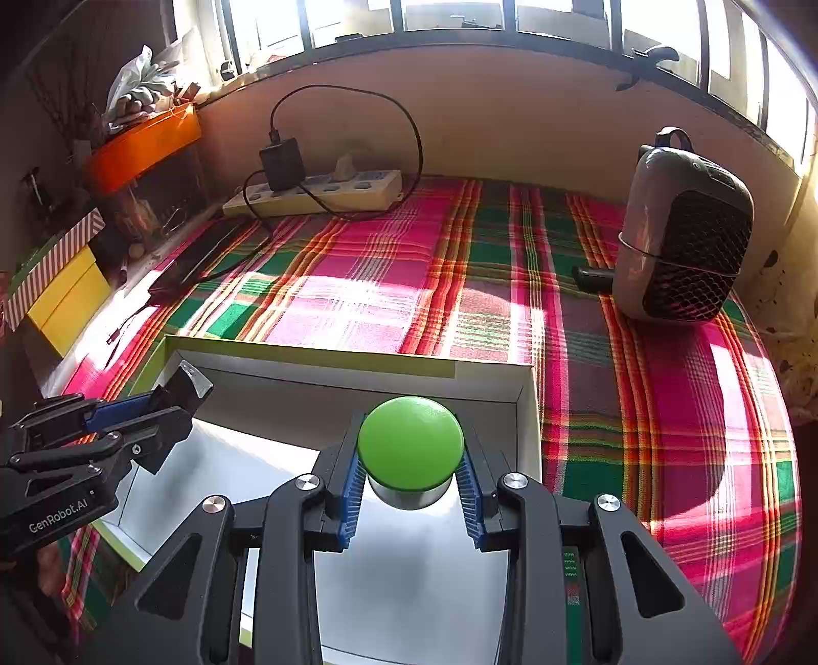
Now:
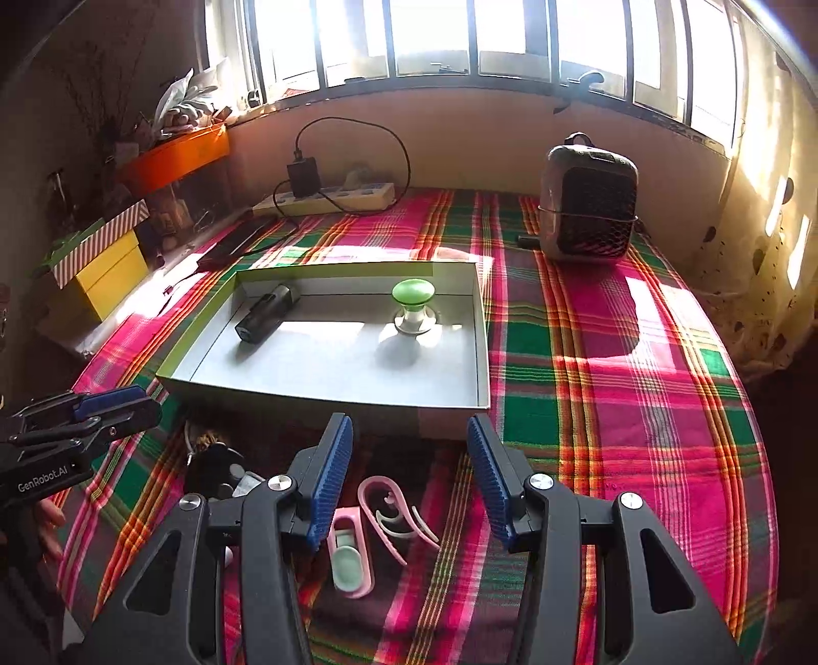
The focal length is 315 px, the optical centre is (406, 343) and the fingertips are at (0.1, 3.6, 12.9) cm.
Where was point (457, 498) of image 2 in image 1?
out of view
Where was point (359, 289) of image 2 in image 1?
[331, 379]
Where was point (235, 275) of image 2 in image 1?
[167, 338]
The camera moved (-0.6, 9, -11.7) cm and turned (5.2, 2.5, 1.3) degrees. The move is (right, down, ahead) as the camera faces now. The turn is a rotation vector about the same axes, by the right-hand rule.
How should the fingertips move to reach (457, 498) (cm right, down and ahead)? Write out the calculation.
Same point in image 1: out of view, so can't triangulate
Depth by eye: about 15.7 cm
Right of the camera: about 2.8 cm
Down from the camera: about 8.6 cm
From the fingertips = (right, down, depth) - fingertips = (2.8, 8.6, 15.7) - (0.1, 3.6, 12.9) = (2.7, 5.0, 2.8) cm
Would the fingertips close on that exact spot? no
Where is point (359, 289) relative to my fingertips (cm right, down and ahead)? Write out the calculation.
Same point in image 1: (331, 379)
Lens distortion: small
With the camera's turn undone = (331, 379) rotated by (-5.2, -2.5, -1.3) degrees = (316, 411)
Disparity in y = 411 - 289 = 122 px
Pixels from centre = 411 - 343 = 68 px
Depth = (focal length * move down - pixels from centre * move ahead) / disparity = (315 * 9 - 68 * (-11.7)) / 122 = (2835 - (-795.6)) / 122 = 3630.6 / 122 = 29.8 cm
Right of the camera = (x - centre x) * depth / focal length = (359 - 406) * 29.8 / 315 = -4.4 cm
Down from the camera = (y - centre y) * depth / focal length = (289 - 343) * 29.8 / 315 = -5.1 cm
From the fingertips = (right, down, depth) - fingertips = (-4.4, -5.1, 29.8) - (0.1, 3.6, 12.9) = (-4.5, -8.7, 16.9) cm
Would the fingertips close on that exact spot? no
